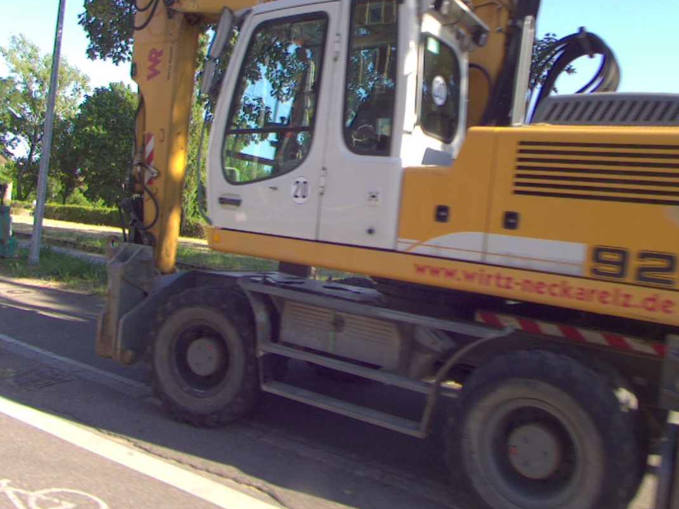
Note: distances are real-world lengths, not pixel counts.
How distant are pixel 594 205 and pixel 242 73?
110 inches

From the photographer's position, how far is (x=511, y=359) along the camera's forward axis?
3.61m

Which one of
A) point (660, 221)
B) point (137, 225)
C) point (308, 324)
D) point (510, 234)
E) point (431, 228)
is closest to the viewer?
point (660, 221)

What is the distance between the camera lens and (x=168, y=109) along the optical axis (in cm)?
725

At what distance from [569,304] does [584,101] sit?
1.24 m

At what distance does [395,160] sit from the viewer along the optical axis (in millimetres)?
4116

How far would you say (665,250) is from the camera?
322 centimetres

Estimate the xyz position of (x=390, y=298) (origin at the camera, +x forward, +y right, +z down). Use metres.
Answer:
(4.93, 0.40, 0.33)

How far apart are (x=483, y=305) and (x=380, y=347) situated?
949 mm

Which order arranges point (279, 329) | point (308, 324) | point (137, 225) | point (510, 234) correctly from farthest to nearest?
point (137, 225)
point (279, 329)
point (308, 324)
point (510, 234)

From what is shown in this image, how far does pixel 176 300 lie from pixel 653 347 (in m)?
4.01

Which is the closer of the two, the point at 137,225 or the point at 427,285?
the point at 427,285

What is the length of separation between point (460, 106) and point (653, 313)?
2.18m

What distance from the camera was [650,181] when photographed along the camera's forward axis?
337 cm

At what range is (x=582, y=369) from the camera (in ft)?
12.0

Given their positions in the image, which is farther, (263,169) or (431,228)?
(263,169)

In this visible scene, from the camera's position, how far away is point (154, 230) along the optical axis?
7327 millimetres

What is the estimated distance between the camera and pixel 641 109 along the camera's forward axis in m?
3.61

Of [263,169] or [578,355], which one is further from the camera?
[263,169]

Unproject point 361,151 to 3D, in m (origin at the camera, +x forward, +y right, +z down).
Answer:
(4.39, 0.15, -0.69)

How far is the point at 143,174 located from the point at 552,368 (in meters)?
5.68

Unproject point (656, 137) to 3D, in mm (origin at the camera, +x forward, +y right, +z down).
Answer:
(3258, 1671, -595)

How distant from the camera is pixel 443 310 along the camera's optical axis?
4744 millimetres
